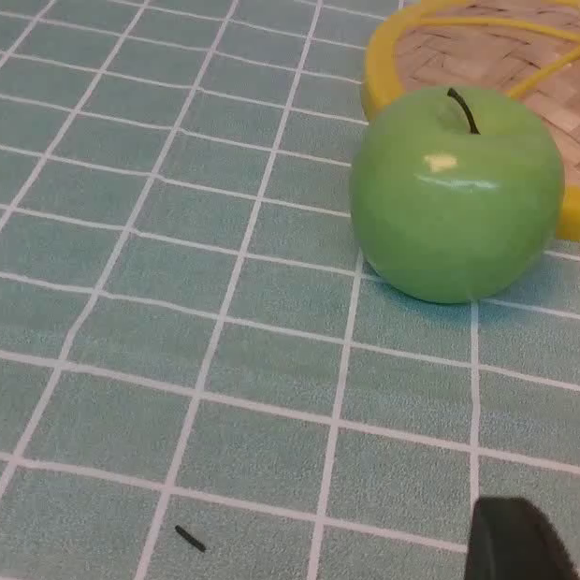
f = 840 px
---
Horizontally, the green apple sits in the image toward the right.
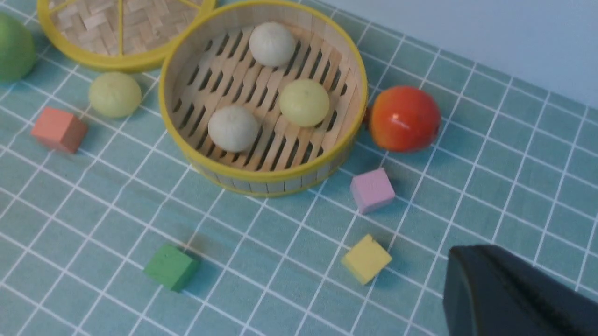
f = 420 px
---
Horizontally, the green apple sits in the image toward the left.
